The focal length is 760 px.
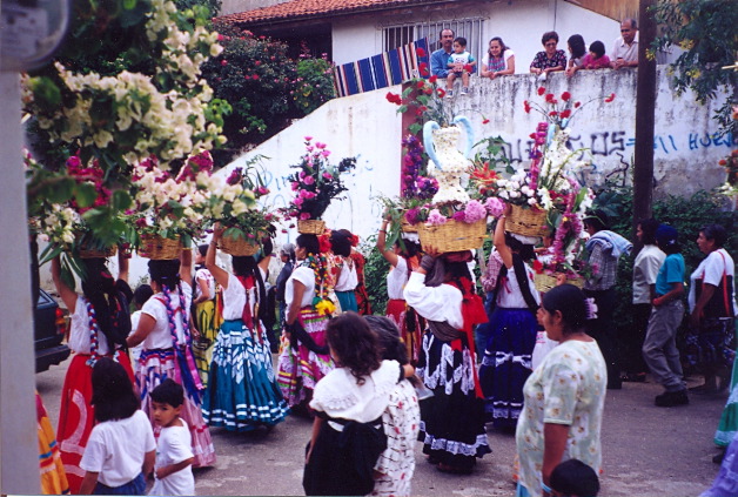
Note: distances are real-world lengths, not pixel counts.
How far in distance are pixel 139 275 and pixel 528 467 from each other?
37.6 feet

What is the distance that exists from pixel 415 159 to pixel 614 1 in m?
8.66

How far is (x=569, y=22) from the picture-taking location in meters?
13.1

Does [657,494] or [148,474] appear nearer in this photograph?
[148,474]

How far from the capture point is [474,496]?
549cm

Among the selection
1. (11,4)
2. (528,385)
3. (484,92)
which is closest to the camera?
(11,4)

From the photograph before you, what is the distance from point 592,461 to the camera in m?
3.70

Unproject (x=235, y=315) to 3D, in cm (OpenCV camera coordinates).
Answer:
(-114, 57, 653)

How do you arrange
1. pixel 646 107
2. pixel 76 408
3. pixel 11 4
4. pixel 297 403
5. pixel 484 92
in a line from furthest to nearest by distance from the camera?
pixel 484 92, pixel 646 107, pixel 297 403, pixel 76 408, pixel 11 4

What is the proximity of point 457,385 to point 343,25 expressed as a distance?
36.1ft

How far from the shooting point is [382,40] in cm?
1490

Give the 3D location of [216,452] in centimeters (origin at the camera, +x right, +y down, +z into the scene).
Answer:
(-128, 172, 641)

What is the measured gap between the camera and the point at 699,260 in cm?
902

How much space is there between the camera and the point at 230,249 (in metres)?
6.58

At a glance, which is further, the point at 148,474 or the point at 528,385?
the point at 148,474

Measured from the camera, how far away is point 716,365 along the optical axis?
7.93 m

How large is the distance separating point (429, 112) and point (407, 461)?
8.48 m

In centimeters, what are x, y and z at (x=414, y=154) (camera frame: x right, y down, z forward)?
(41, -85, 686)

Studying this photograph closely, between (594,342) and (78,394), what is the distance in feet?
12.1

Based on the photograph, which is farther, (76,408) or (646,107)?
(646,107)

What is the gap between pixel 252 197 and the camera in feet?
10.8

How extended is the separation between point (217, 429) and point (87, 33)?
469 cm

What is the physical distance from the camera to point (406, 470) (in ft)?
12.7
